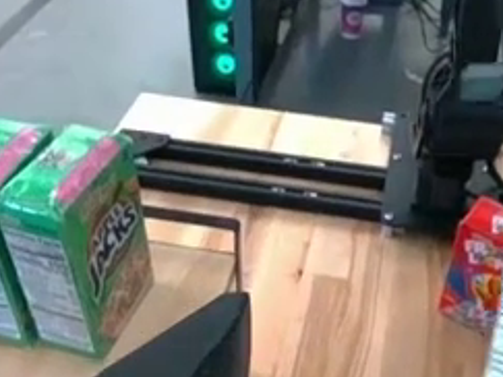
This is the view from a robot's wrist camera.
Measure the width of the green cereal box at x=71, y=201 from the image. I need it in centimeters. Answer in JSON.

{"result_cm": 8.2}

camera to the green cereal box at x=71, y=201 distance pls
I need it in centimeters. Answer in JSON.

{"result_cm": 34.2}

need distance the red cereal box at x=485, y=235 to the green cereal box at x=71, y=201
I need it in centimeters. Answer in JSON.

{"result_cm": 34.2}

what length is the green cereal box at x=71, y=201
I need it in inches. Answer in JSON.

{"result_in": 5.2}

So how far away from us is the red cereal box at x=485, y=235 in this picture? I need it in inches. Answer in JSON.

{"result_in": 22.2}

